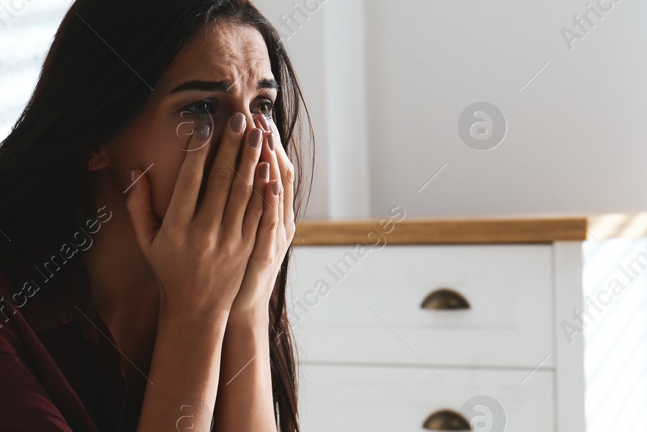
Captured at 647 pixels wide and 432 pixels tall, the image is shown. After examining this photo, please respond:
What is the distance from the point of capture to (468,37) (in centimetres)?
209

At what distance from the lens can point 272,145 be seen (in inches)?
35.8

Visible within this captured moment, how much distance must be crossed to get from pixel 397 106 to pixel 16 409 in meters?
1.53

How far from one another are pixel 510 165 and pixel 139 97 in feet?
4.30

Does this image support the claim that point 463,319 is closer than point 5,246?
No

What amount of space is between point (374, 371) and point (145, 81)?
82 centimetres

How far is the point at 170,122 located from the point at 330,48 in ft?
4.02

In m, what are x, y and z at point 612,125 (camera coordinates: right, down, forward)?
(0.59, -0.18, 1.96)

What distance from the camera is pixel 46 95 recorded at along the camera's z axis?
0.88 meters

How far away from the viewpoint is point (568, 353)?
4.59 ft

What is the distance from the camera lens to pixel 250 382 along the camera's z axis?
97 centimetres

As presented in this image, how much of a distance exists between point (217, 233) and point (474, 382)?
739 mm

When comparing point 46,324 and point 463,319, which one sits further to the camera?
point 463,319

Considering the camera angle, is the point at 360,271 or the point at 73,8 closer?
the point at 73,8

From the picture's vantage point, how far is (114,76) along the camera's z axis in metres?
0.86

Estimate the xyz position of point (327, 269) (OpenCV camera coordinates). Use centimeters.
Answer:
(1, 9, 158)

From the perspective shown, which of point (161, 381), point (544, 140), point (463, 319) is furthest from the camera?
point (544, 140)

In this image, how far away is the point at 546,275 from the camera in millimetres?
1423

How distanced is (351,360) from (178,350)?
753mm

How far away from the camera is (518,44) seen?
204 centimetres

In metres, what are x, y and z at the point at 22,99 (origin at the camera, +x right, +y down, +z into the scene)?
(-0.51, -0.20, 1.65)

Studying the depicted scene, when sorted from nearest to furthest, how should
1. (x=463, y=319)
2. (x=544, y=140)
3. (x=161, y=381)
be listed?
(x=161, y=381) < (x=463, y=319) < (x=544, y=140)

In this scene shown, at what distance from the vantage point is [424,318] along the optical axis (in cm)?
151
